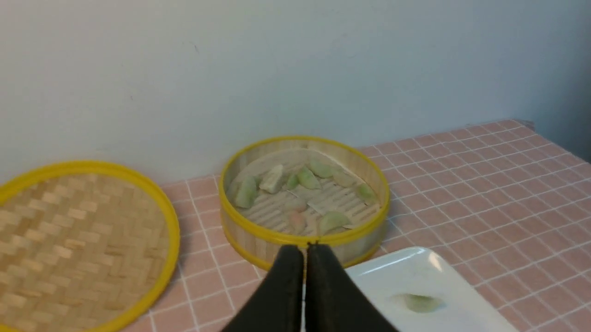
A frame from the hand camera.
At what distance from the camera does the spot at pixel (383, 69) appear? 751 mm
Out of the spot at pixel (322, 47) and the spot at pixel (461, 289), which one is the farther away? The spot at pixel (322, 47)
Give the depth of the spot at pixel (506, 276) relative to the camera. 577 mm
